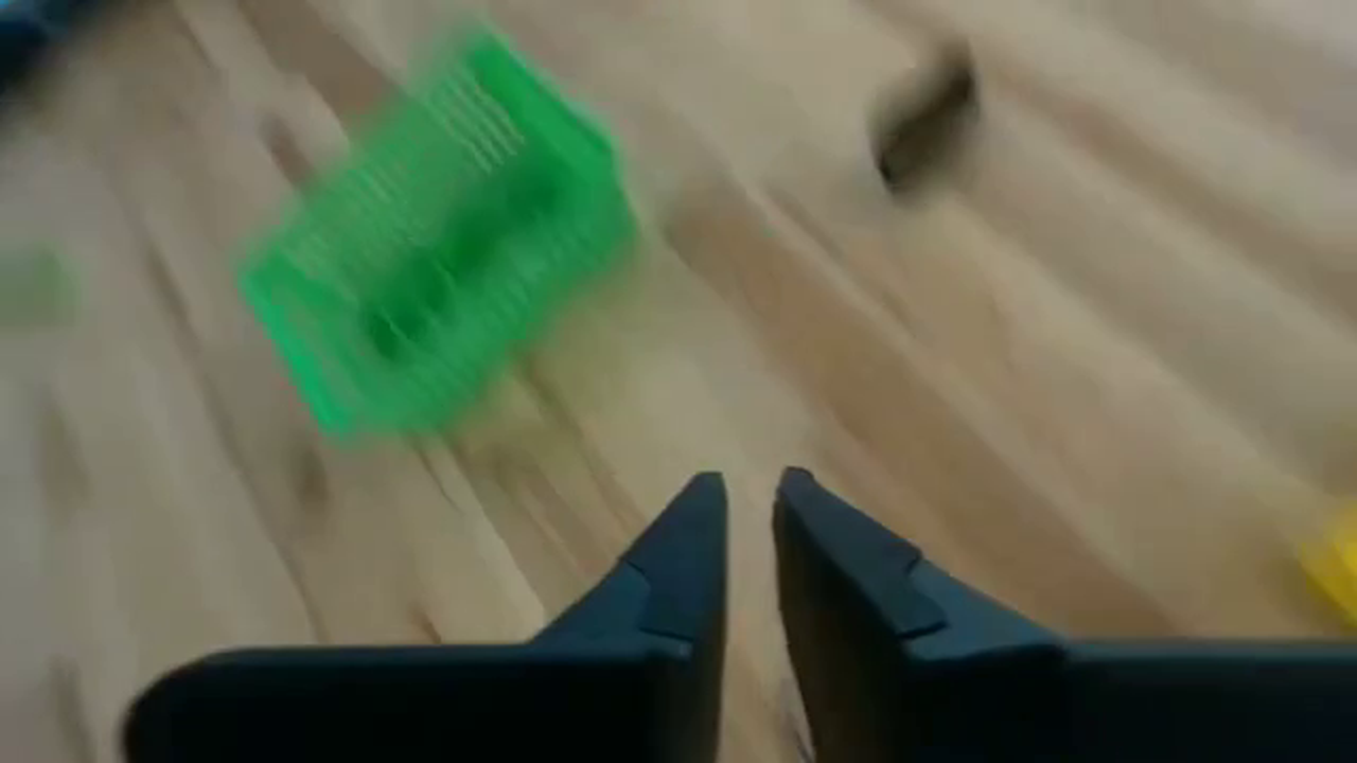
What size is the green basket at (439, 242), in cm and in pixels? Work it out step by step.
Physical size: about 15.1 cm
Edges: (299, 384), (574, 110)
Size in pixels = sqrt((574 - 299)^2 + (384 - 110)^2) = 388 px
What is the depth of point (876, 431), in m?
0.25
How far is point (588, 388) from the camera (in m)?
0.29
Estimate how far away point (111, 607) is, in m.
0.34
